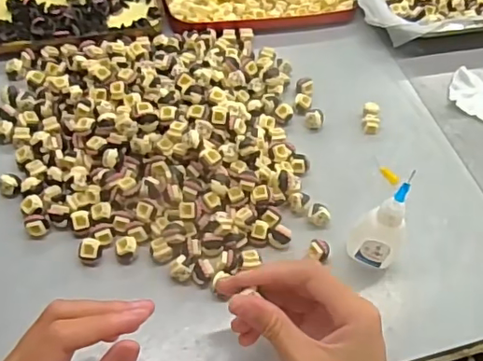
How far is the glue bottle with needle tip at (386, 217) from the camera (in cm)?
37.5
